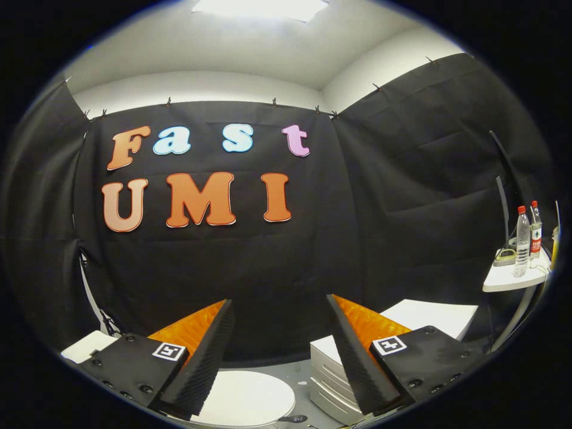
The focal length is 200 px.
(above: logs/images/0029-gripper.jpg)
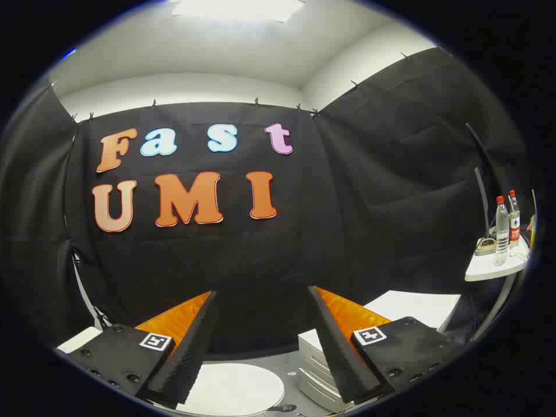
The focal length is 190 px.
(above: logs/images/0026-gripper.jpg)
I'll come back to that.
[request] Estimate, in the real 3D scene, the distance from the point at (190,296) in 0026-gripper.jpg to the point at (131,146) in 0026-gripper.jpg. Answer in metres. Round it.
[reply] 1.22 m
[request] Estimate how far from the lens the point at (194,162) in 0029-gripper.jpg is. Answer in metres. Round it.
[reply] 1.08 m
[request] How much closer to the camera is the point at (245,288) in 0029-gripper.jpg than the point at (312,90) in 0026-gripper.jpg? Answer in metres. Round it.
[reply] 1.44 m
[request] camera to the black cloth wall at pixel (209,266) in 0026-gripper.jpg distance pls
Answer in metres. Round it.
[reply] 1.00 m
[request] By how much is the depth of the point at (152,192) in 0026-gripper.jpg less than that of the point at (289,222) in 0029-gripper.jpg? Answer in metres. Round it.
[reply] 0.26 m
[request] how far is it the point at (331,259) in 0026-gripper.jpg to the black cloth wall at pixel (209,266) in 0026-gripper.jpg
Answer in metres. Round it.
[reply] 0.83 m
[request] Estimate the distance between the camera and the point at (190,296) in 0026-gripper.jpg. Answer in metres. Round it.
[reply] 0.94 m
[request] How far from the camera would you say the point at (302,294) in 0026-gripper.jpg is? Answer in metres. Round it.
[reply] 1.16 m
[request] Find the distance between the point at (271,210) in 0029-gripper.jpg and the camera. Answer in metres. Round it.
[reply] 1.19 m
